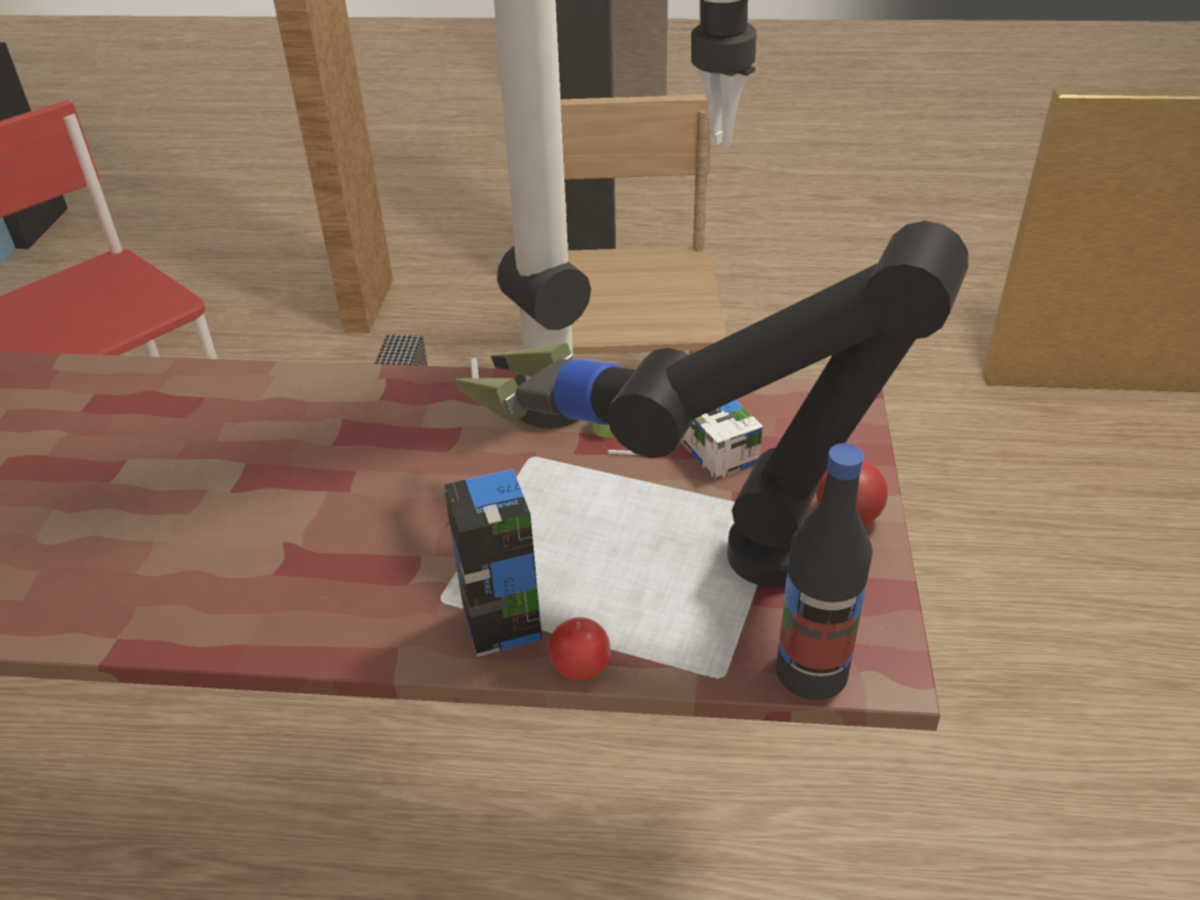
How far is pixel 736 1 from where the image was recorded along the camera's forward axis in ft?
4.233

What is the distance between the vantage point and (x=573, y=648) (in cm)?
111.4

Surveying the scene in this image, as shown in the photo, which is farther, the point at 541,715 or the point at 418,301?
the point at 418,301

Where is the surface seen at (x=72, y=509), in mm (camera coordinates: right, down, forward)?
(-665, 75, 1374)

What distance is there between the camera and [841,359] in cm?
104.3

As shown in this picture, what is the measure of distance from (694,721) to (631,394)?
1324 millimetres

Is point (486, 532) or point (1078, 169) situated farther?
point (1078, 169)

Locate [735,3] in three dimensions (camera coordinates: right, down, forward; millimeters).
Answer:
(160, -528, 1290)

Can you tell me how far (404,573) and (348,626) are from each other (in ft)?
0.311

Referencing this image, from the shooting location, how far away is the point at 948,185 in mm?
3930

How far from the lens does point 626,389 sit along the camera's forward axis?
104.5cm

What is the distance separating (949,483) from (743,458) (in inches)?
59.29

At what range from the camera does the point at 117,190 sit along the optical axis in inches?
159.99

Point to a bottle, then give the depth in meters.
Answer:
(825, 585), 1.014 meters

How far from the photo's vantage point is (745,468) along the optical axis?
4.588ft

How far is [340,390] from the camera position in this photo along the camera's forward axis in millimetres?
1551

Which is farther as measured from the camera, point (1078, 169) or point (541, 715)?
point (1078, 169)

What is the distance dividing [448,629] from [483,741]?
1.043 meters
